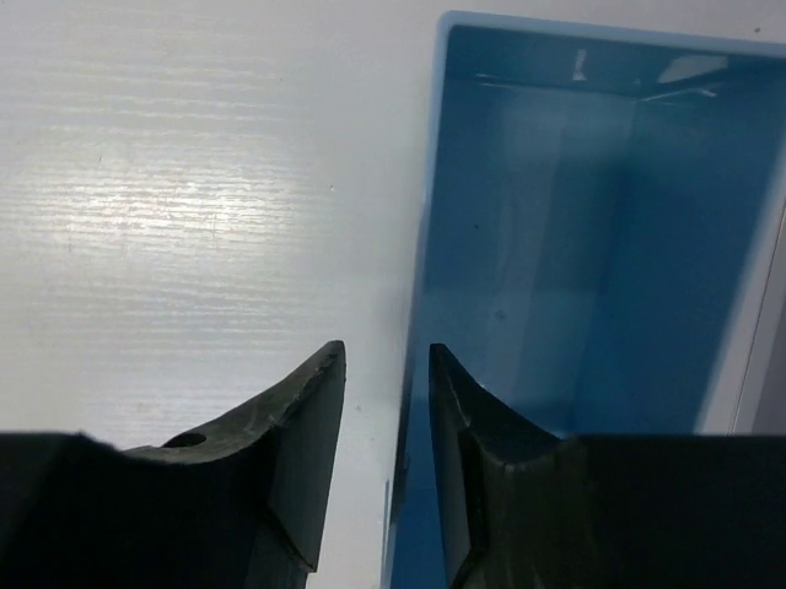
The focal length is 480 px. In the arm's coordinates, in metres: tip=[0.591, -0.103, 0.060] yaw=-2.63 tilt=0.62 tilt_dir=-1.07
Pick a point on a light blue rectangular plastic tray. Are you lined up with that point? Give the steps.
Light blue rectangular plastic tray: at (604, 190)
Spot straight below the gripper: (388, 319)
Offset right in the image ≈ 0.077 m
Offset up in the image ≈ 0.047 m
Image right, in the arm's axes = (cos(yaw), sin(yaw)) = (cos(-2.63), sin(-2.63)) = (-0.872, -0.490)
Image up, in the arm's axes = (-sin(yaw), cos(yaw)) = (0.490, -0.872)
Move = offset right * image right + offset up * image up = 0.077 * (-0.872, -0.490) + 0.047 * (0.490, -0.872) = (-0.044, -0.079) m
New position = tip + move = (0.591, -0.103) + (-0.044, -0.079) = (0.547, -0.182) m
Distance to move = sqrt((-0.044)^2 + (-0.079)^2) = 0.090 m
Lined up (within 0.02 m)? 0.090 >= 0.02, so no
